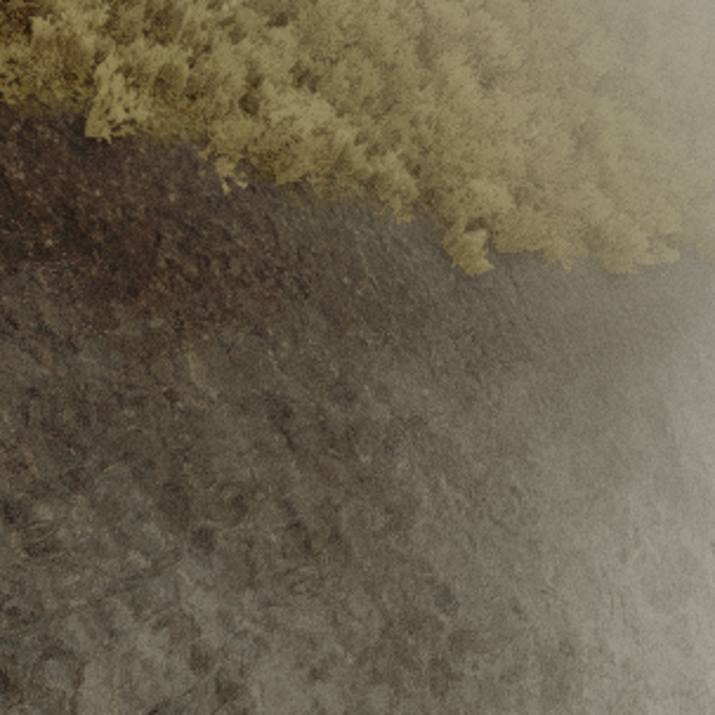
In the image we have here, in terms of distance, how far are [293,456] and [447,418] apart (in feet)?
6.67

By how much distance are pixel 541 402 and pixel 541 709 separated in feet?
11.1

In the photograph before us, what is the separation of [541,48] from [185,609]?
1114cm

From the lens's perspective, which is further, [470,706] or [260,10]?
[260,10]

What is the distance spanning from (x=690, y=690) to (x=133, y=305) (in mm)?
6886

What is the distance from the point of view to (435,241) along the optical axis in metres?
8.39

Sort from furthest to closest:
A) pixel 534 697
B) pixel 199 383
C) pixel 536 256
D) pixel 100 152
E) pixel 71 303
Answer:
1. pixel 536 256
2. pixel 534 697
3. pixel 100 152
4. pixel 199 383
5. pixel 71 303

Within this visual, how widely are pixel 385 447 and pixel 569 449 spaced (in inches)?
117

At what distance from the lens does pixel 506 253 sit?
9.44m

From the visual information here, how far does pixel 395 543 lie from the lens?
5.80 metres

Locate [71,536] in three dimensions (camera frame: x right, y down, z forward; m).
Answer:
(-1.61, 1.02, 4.04)

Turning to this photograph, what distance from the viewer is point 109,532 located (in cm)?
421

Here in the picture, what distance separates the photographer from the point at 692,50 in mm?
20961

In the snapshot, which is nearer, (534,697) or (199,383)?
(199,383)

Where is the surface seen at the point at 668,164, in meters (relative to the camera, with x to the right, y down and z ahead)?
(5.60, -3.39, 14.84)

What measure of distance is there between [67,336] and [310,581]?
2280 mm

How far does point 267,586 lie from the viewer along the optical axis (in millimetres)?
4786

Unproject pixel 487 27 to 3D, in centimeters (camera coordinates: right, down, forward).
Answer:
(177, -455, 1153)

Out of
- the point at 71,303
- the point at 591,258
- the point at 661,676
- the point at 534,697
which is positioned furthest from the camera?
the point at 591,258

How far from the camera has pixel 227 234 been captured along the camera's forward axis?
241 inches

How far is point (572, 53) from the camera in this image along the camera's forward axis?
14.0 m

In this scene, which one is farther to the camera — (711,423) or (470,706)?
(711,423)

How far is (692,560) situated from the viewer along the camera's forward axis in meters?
9.25
